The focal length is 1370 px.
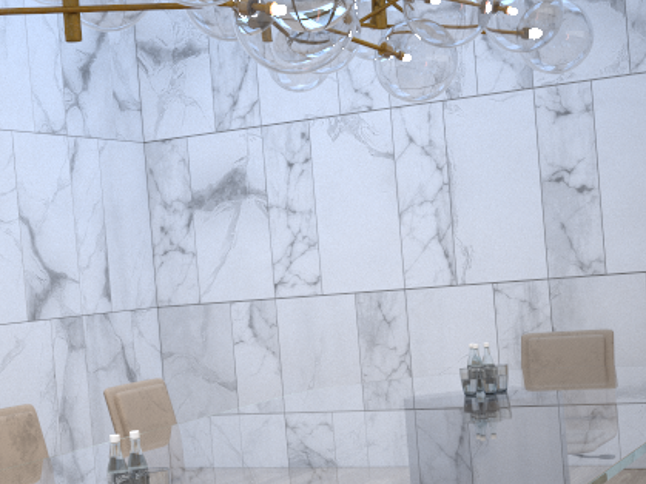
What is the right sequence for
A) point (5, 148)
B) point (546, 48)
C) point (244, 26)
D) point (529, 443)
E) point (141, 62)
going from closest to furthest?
point (244, 26), point (529, 443), point (546, 48), point (5, 148), point (141, 62)

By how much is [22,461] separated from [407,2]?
2.27 meters

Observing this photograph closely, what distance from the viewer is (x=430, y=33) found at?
14.4 ft

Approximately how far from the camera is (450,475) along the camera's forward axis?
149 inches

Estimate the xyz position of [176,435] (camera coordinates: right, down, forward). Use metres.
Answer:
(-0.57, 0.75, 5.25)

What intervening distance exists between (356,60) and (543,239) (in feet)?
5.94

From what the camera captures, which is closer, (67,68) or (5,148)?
(5,148)

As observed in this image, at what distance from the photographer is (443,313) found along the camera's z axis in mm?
9350

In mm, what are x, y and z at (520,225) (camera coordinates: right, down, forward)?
(1294, -103, 9127)

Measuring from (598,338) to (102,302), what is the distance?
12.5 ft

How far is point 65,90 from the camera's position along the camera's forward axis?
9.43 meters

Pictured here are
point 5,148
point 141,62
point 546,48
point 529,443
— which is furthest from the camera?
point 141,62

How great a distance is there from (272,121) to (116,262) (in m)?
1.52

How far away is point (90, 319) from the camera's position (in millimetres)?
9455

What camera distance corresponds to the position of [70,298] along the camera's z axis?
9.26 m

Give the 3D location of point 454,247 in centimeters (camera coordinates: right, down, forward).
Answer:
(88, 4, 933)

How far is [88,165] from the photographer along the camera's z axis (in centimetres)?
961

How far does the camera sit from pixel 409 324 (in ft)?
31.0

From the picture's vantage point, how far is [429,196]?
9382 millimetres

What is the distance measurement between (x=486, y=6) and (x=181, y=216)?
238 inches

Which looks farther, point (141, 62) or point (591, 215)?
point (141, 62)

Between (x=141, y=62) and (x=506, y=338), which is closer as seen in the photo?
(x=506, y=338)

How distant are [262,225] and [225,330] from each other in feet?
2.73
